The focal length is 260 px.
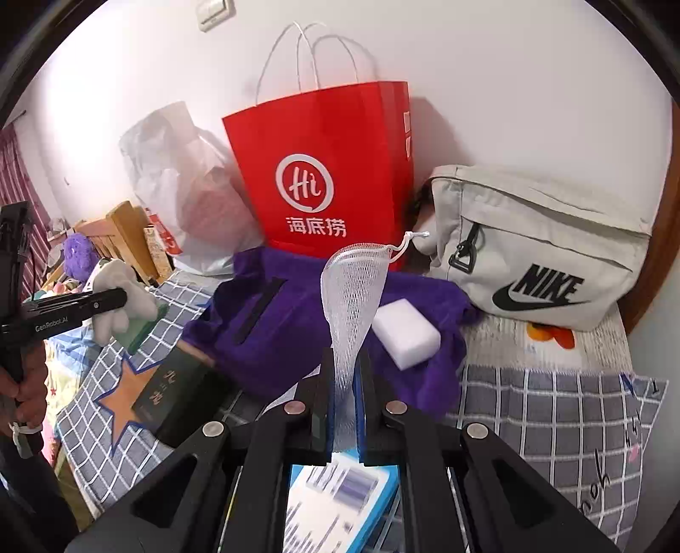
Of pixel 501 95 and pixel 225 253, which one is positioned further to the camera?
pixel 225 253

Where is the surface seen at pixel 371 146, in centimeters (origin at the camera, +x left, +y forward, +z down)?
(-2.8, 25.0, -15.2)

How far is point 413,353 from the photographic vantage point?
0.250 meters

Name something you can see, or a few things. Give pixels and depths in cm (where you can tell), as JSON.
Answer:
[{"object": "pale grey canvas bag", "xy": [544, 243], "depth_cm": 22.6}, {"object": "light blue box", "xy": [340, 502], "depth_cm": 14.7}, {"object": "white mesh net pouch", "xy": [353, 294]}, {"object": "dark green booklet", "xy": [179, 391], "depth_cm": 22.8}]

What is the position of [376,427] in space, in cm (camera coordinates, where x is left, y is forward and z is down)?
(-1.0, 7.3, 4.3)

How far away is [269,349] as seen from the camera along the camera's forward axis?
1.063 ft

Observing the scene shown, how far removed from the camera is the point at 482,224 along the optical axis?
25.8 cm

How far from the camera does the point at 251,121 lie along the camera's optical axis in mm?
271

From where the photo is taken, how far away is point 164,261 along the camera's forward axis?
0.772 metres

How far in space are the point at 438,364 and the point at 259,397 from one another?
20.6 cm

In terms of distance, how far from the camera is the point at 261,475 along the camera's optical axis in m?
0.049

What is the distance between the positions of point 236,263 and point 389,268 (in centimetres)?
24.7

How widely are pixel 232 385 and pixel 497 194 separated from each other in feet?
1.253

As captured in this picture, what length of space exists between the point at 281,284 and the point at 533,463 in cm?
42.4

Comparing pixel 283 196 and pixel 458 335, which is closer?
pixel 458 335

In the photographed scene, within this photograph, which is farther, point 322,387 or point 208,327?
point 208,327

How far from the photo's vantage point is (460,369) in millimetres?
268

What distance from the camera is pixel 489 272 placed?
27.4cm
